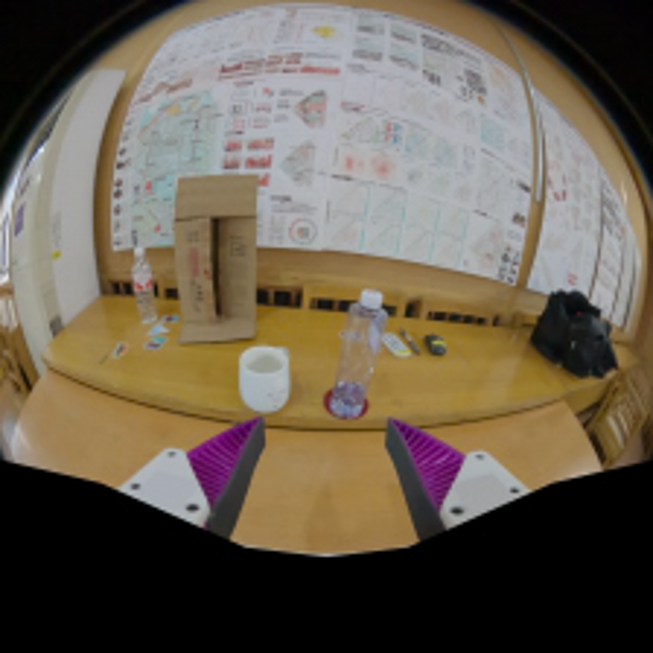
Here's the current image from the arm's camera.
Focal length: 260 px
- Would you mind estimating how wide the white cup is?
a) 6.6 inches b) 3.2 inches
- b
